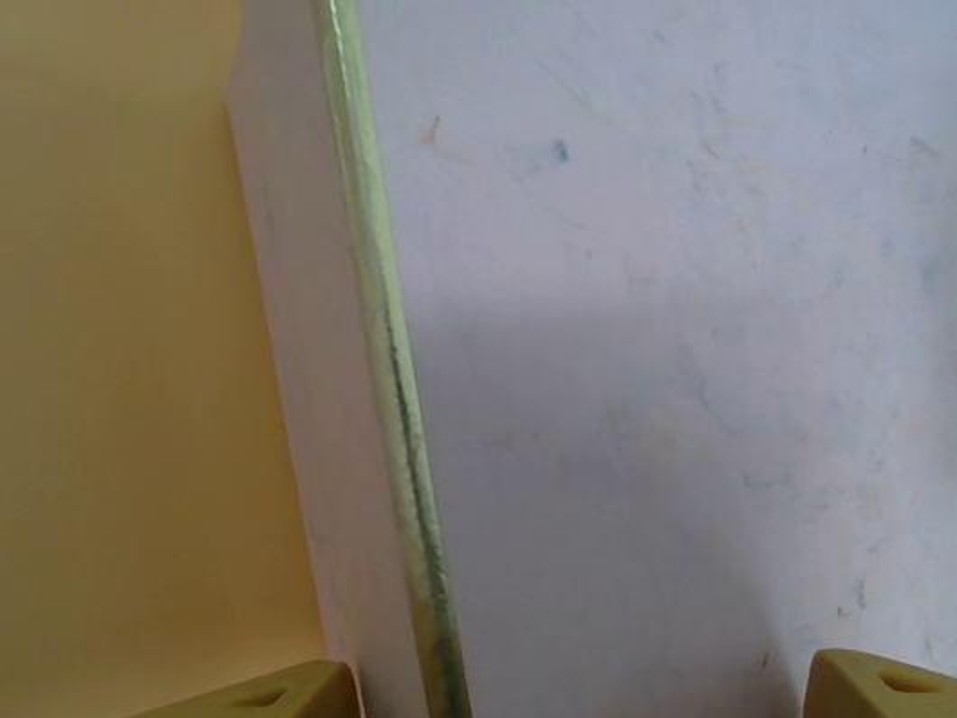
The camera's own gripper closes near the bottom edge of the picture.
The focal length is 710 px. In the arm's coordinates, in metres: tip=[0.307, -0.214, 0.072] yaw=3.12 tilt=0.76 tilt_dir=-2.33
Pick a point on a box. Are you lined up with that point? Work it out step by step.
Box: at (723, 361)
Spot straight below the gripper: (576, 685)
Offset right in the picture ~ 0.012 m
Offset up in the picture ~ 0.042 m
Picture right, in the arm's axes = (cos(yaw), sin(yaw)) = (cos(3.12), sin(3.12)) = (-1.000, 0.022)
Picture up, in the arm's axes = (-sin(yaw), cos(yaw)) = (-0.022, -1.000)
Move = offset right * picture right + offset up * picture up = 0.012 * (-1.000, 0.022) + 0.042 * (-0.022, -1.000) = (-0.013, -0.042) m
Target = tip + move = (0.307, -0.214) + (-0.013, -0.042) = (0.294, -0.256) m
Length of the move = sqrt((-0.013)**2 + (-0.042)**2) = 0.044 m
Lined up (within 0.02 m)? 0.044 >= 0.02, so no
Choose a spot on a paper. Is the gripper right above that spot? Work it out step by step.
Paper: at (596, 415)
Spot straight below the gripper: (576, 685)
Offset right in the picture ~ -0.007 m (measured in the arm's xy plane; from this camera angle, the point appears right of the landing spot)
Offset up in the picture ~ 0.034 m
Picture right, in the arm's axes = (cos(yaw), sin(yaw)) = (cos(3.12), sin(3.12)) = (-1.000, 0.022)
Picture up, in the arm's axes = (-sin(yaw), cos(yaw)) = (-0.022, -1.000)
Move = offset right * picture right + offset up * picture up = -0.007 * (-1.000, 0.022) + 0.034 * (-0.022, -1.000) = (0.006, -0.034) m
Target = tip + move = (0.307, -0.214) + (0.006, -0.034) = (0.313, -0.248) m
Length of the move = sqrt(0.006**2 + (-0.034)**2) = 0.035 m
Lined up (within 0.02 m)? 0.035 >= 0.02, so no
